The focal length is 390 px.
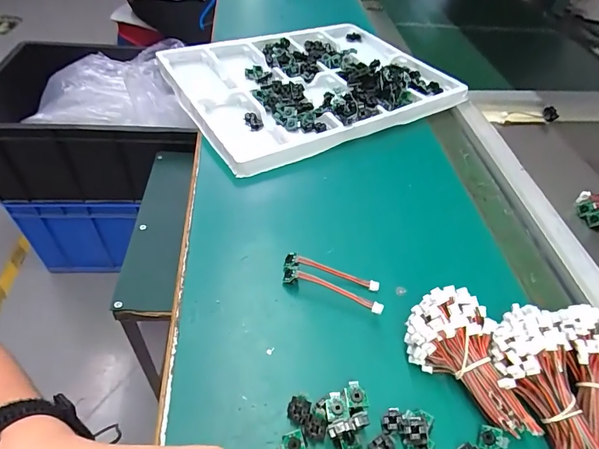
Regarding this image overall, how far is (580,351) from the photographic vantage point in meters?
0.28

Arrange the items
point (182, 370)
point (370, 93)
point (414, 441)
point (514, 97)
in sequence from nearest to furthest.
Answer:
point (414, 441), point (182, 370), point (370, 93), point (514, 97)

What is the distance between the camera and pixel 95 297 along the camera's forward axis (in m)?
1.27

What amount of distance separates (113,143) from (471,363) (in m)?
0.85

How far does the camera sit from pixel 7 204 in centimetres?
98.4

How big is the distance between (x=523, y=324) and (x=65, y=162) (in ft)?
3.11

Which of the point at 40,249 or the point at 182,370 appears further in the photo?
the point at 40,249

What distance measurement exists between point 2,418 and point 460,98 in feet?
1.96

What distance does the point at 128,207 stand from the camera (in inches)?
39.85

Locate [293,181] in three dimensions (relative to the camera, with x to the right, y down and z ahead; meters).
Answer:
(-0.007, -0.050, 0.451)

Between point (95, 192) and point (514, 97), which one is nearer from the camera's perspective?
point (514, 97)

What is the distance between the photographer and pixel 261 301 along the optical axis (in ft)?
1.08

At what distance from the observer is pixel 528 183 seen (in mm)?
449

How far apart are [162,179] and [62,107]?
1.072 ft

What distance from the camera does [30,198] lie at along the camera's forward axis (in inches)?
38.26

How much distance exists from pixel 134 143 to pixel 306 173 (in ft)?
1.91

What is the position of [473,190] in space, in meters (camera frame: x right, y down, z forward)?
(0.205, -0.040, 0.465)

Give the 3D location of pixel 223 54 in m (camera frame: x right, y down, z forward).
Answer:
(-0.120, -0.268, 0.622)

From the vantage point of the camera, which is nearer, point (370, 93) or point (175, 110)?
point (370, 93)

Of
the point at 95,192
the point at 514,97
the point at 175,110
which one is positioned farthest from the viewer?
the point at 95,192

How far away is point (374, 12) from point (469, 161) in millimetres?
592

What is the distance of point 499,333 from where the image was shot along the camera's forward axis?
0.920 feet

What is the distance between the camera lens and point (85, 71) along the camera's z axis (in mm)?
966
